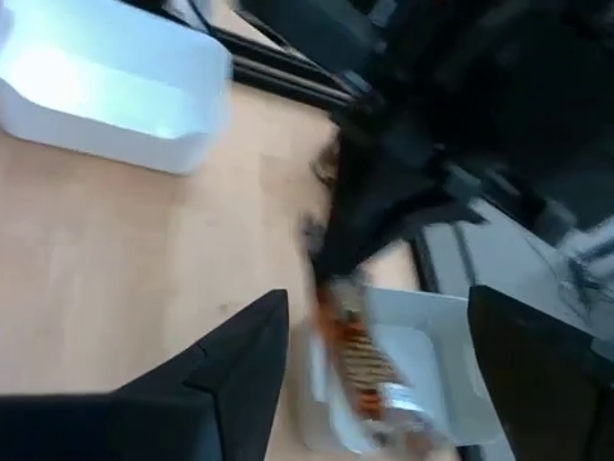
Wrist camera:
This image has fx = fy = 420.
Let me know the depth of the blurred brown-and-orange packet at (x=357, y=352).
~16.6 centimeters.
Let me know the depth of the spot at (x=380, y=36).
~13.1 centimeters.
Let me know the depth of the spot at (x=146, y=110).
~45.9 centimeters.
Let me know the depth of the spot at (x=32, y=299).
~33.1 centimeters.
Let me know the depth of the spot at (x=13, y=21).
~38.3 centimeters.
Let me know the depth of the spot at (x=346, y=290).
~18.9 centimeters.
